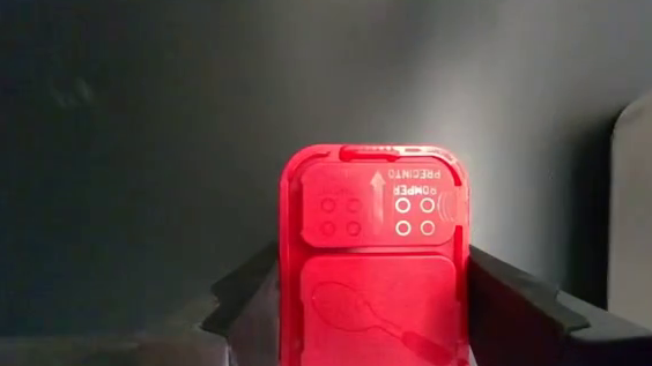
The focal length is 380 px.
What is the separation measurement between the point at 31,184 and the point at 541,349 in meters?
0.241

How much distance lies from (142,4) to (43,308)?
173mm

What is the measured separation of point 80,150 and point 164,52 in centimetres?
7.0

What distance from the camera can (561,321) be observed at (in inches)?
2.36

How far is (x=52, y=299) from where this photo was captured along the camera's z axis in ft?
0.628

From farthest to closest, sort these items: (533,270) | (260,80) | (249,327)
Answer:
(260,80) → (533,270) → (249,327)

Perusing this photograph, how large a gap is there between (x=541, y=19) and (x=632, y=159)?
0.088 meters

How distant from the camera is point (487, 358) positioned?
83 millimetres

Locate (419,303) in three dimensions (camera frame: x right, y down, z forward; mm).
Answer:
(23, 30, 91)

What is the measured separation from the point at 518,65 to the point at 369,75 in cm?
8.0

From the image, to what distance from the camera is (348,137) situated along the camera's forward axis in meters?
0.197

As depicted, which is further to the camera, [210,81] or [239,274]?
[210,81]

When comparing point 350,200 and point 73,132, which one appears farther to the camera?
point 73,132

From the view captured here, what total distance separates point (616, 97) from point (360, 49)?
138 mm

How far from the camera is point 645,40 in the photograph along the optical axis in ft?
0.650

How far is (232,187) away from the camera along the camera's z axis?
7.73 inches

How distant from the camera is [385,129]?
19.7cm

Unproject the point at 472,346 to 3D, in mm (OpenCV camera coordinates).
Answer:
(36, 40, 90)

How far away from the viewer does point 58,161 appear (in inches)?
8.01

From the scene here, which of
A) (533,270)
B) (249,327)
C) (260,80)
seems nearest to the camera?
(249,327)

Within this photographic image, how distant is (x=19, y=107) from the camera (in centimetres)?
21.0

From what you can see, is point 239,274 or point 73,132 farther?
point 73,132

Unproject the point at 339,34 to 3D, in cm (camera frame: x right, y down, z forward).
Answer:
(0.7, -8.2, 20.7)
